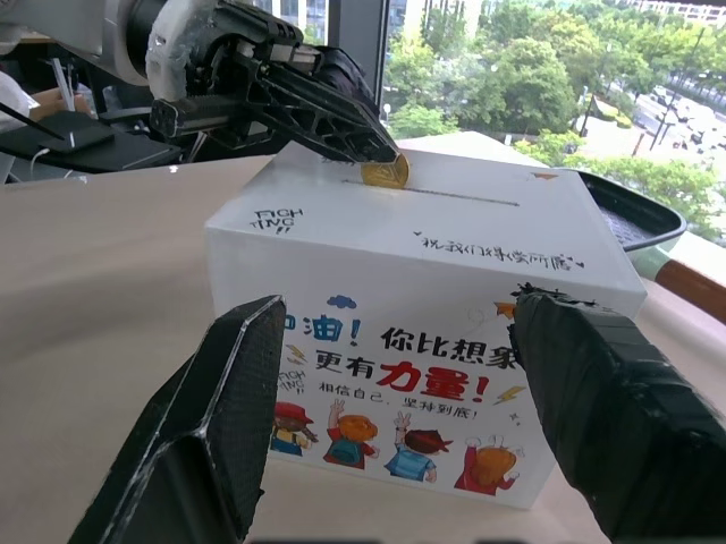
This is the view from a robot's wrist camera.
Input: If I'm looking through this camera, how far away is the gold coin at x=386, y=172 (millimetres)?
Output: 213 millimetres
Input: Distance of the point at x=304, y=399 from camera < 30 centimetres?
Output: Yes
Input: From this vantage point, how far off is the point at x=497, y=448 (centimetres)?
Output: 20.3 centimetres
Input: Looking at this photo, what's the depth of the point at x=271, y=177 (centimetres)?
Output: 20.7 centimetres
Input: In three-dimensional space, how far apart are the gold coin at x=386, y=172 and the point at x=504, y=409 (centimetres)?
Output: 11.8 centimetres
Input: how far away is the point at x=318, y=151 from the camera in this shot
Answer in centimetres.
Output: 21.6 centimetres
